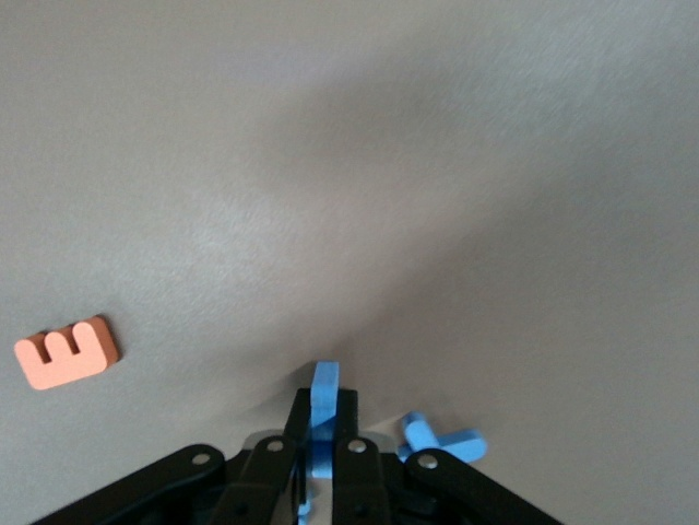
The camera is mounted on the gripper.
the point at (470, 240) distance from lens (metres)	0.154
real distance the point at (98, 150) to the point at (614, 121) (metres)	0.181
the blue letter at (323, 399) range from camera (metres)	0.141
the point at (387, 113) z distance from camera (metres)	0.146
